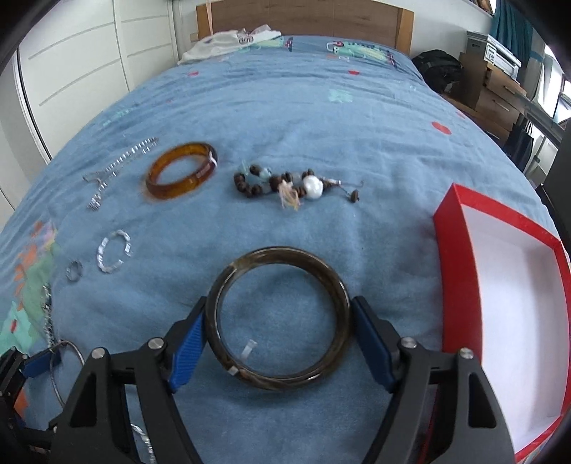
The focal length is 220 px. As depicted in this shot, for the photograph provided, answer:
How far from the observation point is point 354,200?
15.3cm

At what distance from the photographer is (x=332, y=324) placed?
108 mm

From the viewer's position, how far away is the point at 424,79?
0.883 meters

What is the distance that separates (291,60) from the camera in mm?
593

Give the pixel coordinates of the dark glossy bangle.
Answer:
(278, 318)

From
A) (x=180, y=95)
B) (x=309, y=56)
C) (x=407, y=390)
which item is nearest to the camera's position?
(x=407, y=390)

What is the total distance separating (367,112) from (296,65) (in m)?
0.436

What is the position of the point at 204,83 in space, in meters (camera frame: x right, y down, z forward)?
(-0.190, -0.383, 0.408)

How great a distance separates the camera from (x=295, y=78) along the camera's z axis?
15.59 inches

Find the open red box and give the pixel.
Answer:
(500, 286)

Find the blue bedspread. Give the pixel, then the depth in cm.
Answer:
(321, 118), 25.1 cm

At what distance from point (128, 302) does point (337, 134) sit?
0.256 metres

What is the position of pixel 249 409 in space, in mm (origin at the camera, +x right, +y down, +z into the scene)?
(-16, 84, 84)

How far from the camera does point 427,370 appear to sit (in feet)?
0.162

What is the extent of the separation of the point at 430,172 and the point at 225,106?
0.297 metres

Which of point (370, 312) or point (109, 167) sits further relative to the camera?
point (109, 167)

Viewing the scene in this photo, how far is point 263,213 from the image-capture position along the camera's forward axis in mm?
150

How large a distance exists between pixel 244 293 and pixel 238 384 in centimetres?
5.1

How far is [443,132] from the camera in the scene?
27.3 centimetres

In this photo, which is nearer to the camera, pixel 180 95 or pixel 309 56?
pixel 180 95
